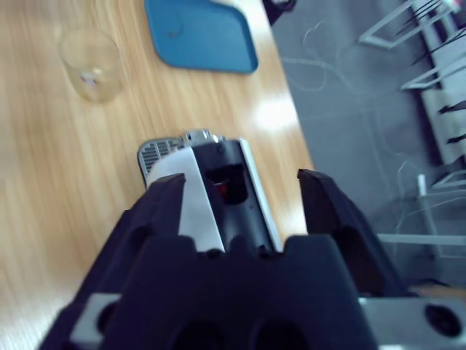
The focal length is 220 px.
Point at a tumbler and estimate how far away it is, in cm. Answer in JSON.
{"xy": [90, 65], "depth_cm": 35.1}
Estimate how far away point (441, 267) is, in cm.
245.3
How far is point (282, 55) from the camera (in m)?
1.702
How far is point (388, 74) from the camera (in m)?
2.561
